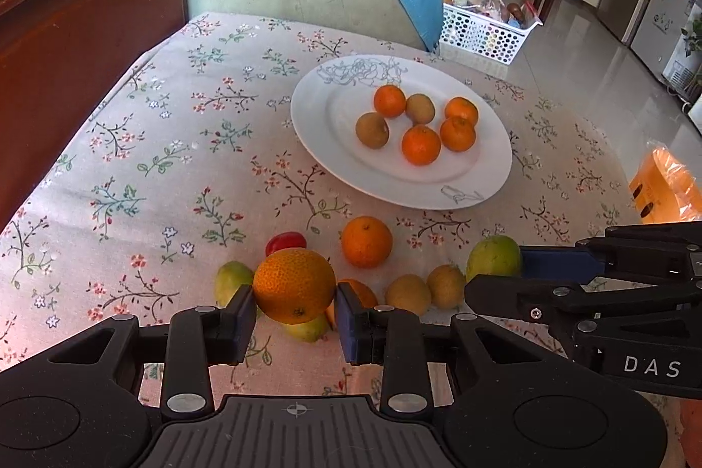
the orange at [293, 285] aperture needed (mm) ... 31
farther object (the floral cloth | the plate) ... plate
the orange at [293, 285]–the floral cloth at [189, 166] distance (mm) ... 181
